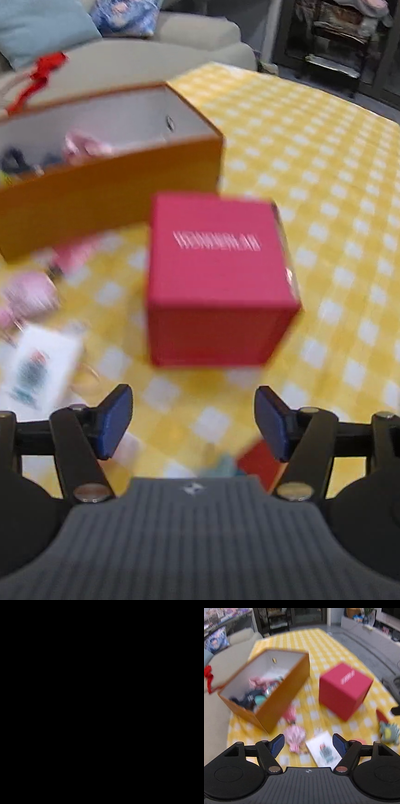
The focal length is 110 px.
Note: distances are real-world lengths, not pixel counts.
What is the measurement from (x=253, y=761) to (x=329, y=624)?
291.5 centimetres

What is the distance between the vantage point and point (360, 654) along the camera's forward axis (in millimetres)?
1265

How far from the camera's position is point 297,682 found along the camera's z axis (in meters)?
0.377

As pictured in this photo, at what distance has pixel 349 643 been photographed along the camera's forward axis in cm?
149.5

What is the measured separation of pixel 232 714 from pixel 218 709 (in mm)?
107

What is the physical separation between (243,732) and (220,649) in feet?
3.585

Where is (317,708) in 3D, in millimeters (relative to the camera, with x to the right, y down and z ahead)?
(49, 9, 360)

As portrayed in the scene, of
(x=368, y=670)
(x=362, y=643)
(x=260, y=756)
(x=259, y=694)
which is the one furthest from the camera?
(x=362, y=643)

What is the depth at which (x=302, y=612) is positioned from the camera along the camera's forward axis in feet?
6.468

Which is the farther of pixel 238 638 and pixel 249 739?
pixel 238 638

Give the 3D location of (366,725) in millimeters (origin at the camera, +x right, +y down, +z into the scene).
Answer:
(199, 59, 308)

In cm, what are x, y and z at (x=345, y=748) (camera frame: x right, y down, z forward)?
(4.0, 3.9, 9.4)

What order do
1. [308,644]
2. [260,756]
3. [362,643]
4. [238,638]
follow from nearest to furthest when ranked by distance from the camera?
[260,756]
[308,644]
[238,638]
[362,643]

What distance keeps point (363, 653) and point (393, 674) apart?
1.662 feet

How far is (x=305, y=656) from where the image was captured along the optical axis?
1.188 ft

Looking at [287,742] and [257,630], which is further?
[257,630]

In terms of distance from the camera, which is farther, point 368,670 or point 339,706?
point 368,670

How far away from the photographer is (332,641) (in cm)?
67.2

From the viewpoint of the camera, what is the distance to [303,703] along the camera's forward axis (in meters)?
0.379

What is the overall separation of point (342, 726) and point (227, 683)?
0.401 metres

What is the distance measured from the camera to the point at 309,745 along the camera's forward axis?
10.83 inches

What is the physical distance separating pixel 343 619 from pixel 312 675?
7.952 feet

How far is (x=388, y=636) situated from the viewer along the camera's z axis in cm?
112.5
